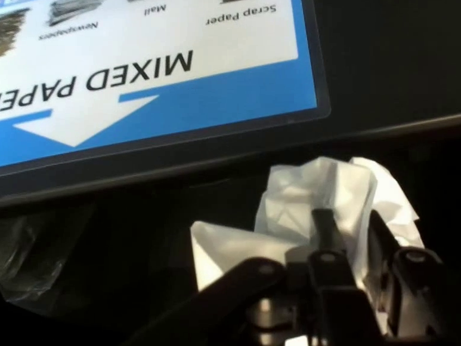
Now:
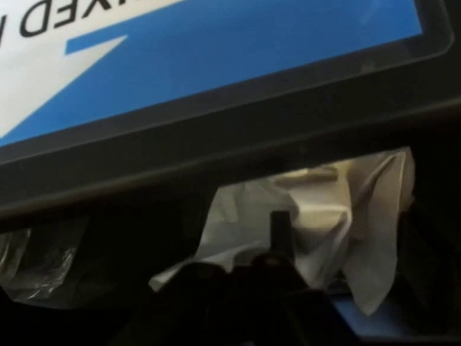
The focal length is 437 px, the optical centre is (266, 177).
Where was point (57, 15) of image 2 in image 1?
[113, 80]
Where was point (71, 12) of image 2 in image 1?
[122, 78]
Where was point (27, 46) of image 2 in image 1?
[91, 95]
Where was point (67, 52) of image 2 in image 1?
[119, 101]
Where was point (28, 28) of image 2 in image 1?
[92, 85]
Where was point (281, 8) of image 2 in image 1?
[248, 88]
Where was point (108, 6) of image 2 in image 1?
[147, 78]
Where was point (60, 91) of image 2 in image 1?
[115, 122]
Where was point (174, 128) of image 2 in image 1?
[186, 145]
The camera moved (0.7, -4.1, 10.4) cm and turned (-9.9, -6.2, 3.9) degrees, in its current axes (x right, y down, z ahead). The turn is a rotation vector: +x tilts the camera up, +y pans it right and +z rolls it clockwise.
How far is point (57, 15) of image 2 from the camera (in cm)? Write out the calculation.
Match in image 1: (113, 80)
Lens distortion: small
Corrected for the turn = (113, 80) rotated by (9.9, 6.2, -3.9) degrees = (149, 11)
Disparity in x = 149 - 57 = 92 px
Pixels from centre = 149 - 266 = -117 px
Depth = (focal length * move right - pixels from centre * move ahead) / disparity = (437 * 0.7 - (-117) * 10.4) / 92 = (305.9 - (-1216.8)) / 92 = 1522.7 / 92 = 16.6 cm
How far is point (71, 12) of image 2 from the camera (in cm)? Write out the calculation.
Match in image 1: (122, 78)
Lens distortion: small
Corrected for the turn = (122, 78) rotated by (9.9, 6.2, -3.9) degrees = (158, 8)
Disparity in x = 158 - 71 = 87 px
Pixels from centre = 158 - 266 = -108 px
Depth = (focal length * move right - pixels from centre * move ahead) / disparity = (437 * 0.7 - (-108) * 10.4) / 87 = (305.9 - (-1123.2)) / 87 = 1429.1 / 87 = 16.4 cm
